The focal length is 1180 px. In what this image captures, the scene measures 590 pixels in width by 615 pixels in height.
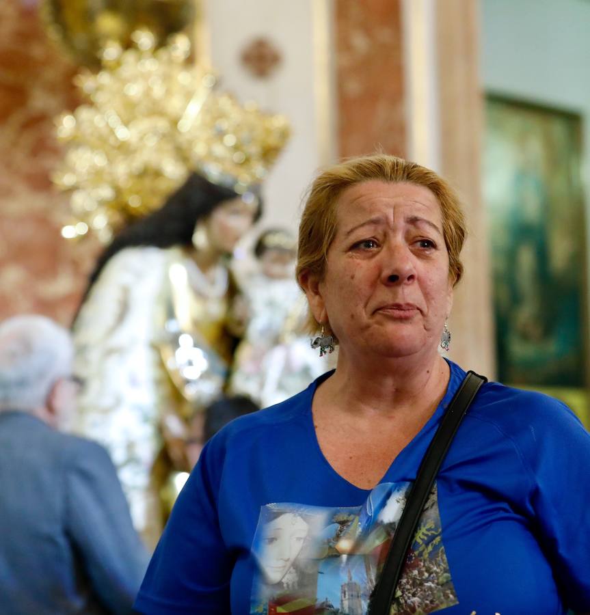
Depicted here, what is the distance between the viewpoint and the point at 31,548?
298 centimetres

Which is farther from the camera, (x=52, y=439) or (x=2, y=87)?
(x=2, y=87)

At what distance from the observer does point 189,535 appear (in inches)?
80.4

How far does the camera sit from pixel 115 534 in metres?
2.95

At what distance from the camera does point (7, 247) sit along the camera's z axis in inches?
299

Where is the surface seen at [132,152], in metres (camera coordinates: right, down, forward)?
(-0.86, -0.83, 6.30)

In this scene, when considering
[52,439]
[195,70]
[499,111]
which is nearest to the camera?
[52,439]

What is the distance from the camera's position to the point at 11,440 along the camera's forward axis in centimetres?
306

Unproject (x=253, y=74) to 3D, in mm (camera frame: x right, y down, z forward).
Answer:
(-283, -1587, 8039)

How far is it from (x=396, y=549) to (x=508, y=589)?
18 cm

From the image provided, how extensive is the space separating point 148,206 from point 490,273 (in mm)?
5323

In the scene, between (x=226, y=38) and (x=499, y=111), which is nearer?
(x=226, y=38)

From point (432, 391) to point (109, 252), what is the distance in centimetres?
384

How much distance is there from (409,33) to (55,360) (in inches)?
204

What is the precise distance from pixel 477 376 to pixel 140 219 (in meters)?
4.21

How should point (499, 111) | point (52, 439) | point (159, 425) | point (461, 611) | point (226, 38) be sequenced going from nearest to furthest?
point (461, 611), point (52, 439), point (159, 425), point (226, 38), point (499, 111)

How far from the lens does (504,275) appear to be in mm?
11102

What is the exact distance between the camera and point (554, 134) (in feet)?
37.6

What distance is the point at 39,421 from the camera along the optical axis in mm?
3143

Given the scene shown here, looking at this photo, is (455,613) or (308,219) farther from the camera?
(308,219)

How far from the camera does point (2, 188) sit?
7605mm

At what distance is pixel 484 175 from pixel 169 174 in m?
5.35

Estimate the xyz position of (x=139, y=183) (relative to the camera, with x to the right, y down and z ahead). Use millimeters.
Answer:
(-829, -660, 6289)
